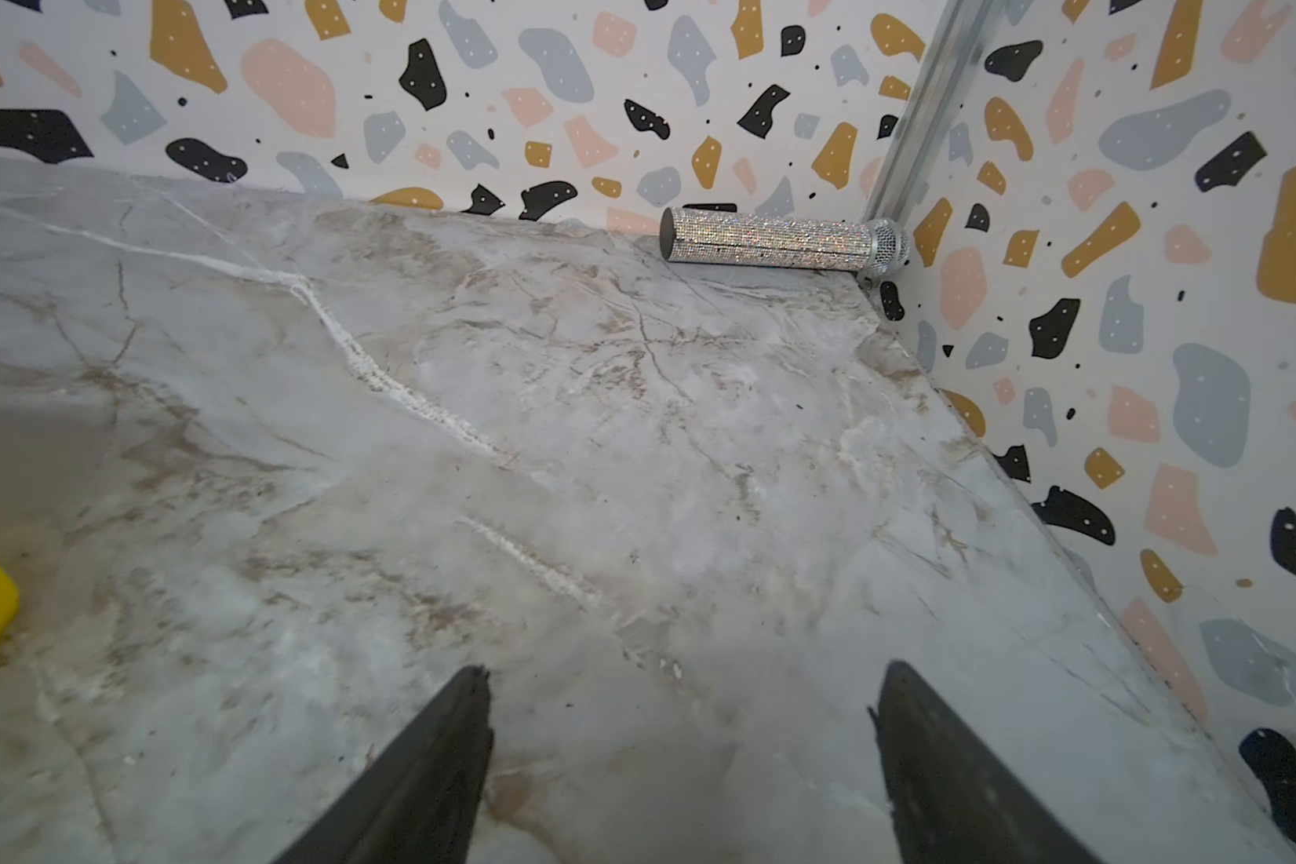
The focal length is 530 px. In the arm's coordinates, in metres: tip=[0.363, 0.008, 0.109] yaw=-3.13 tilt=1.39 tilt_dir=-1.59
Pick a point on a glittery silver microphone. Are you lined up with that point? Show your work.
Glittery silver microphone: pixel (768, 238)
Spot straight below the gripper: (619, 855)
Error right in the image ~ 0.082 m
Error up in the image ~ 0.362 m
Image right, in the arm's axes = (cos(yaw), sin(yaw)) = (cos(-3.13), sin(-3.13)) = (-1.000, -0.012)
Image up, in the arm's axes = (-sin(yaw), cos(yaw)) = (0.012, -1.000)
Move = error right * image right + error up * image up = 0.082 * (-1.000, -0.012) + 0.362 * (0.012, -1.000) = (-0.078, -0.363) m
Target = tip + move = (0.363, 0.008) + (-0.078, -0.363) = (0.285, -0.355) m
Length of the move = sqrt((-0.078)**2 + (-0.363)**2) = 0.371 m
Lined up (within 0.02 m)? 0.371 >= 0.02, so no
